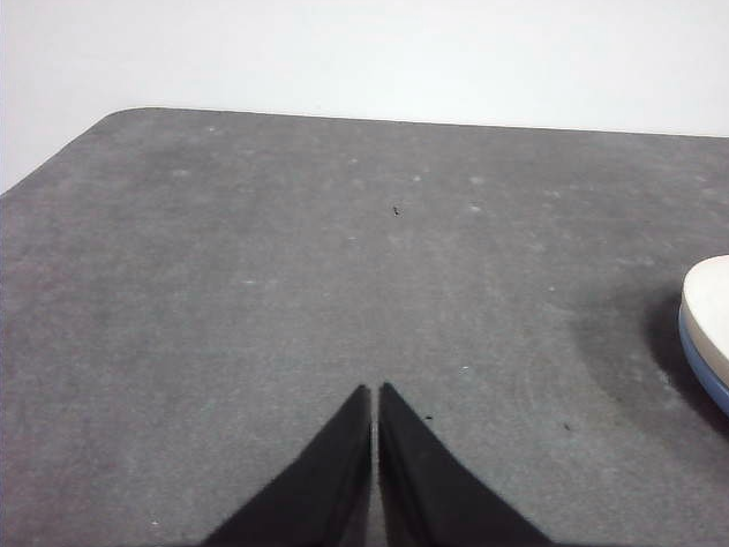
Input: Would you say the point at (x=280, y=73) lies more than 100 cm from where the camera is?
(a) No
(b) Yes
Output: a
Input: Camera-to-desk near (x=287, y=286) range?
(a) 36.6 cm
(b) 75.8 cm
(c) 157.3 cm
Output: a
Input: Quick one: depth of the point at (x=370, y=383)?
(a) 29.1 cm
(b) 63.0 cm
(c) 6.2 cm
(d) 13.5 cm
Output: a
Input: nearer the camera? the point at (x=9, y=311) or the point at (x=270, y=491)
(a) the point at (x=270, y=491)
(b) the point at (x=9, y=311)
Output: a
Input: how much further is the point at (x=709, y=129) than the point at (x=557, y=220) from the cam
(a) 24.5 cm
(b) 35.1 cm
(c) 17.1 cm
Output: a
